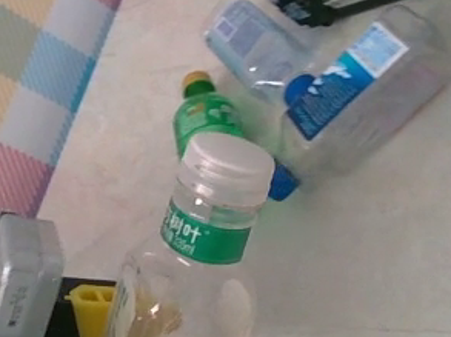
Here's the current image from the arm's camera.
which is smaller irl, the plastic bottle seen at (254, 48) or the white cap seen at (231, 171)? the white cap
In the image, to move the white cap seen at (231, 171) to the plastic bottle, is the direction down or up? up
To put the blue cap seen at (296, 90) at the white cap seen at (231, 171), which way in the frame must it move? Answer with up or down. down
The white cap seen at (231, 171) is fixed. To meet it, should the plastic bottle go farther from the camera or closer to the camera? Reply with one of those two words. closer
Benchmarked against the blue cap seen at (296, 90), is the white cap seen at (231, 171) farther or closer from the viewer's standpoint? closer
